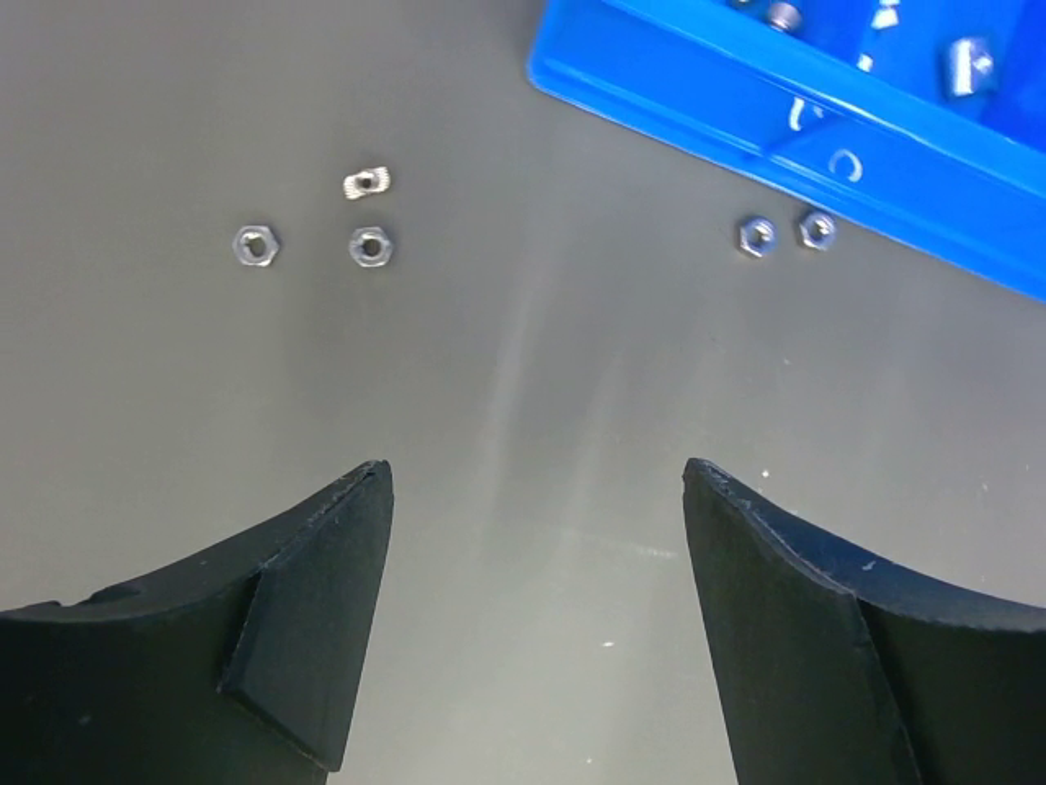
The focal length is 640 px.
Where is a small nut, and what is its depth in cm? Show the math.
Location: (368, 246)
Edge pixels: (348, 247), (393, 247)
Size in pixels = 393 - 348 = 45 px
True size ≈ 1.5 cm
Distance from the camera = focal length * true size / size in pixels = 640 * 1.5 / 45 = 21.3 cm
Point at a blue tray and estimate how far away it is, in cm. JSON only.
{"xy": [695, 72], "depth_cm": 17.6}
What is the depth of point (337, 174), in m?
0.220
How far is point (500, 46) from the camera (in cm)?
22.1
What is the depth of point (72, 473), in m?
0.221
